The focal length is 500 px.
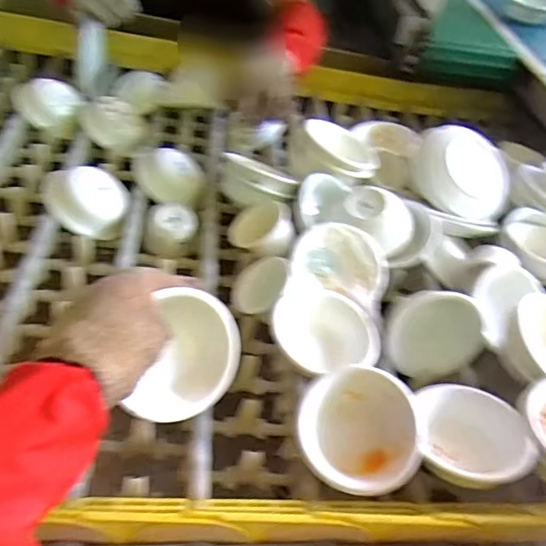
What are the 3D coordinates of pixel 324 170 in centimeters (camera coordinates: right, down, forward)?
(7.3, -14.6, 70.6)

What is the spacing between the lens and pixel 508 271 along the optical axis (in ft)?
2.066

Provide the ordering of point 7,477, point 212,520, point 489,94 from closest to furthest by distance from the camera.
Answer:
1. point 7,477
2. point 212,520
3. point 489,94

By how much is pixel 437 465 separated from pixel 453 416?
0.260 feet

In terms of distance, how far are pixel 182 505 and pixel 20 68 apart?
840 millimetres

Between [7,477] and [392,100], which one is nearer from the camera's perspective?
[7,477]

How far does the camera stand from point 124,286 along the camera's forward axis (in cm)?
38.9

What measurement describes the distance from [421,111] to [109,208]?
29.04 inches

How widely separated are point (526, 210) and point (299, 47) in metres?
0.463

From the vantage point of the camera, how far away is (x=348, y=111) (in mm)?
1053

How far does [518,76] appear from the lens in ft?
3.155

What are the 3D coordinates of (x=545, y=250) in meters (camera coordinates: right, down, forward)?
(0.396, -0.033, 0.723)

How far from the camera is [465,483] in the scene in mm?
446

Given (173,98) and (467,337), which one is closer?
(467,337)

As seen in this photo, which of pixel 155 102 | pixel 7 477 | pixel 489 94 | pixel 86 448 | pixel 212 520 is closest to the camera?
pixel 7 477

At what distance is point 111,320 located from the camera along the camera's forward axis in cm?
36.4

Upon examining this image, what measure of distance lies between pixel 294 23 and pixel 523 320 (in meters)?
0.637

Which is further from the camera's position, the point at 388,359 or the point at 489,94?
the point at 489,94

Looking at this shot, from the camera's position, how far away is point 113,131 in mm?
793

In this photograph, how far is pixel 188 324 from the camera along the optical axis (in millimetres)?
462

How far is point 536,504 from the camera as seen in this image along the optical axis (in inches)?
18.92

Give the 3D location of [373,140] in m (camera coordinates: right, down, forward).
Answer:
(0.181, -0.240, 0.899)

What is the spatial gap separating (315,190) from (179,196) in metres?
0.201
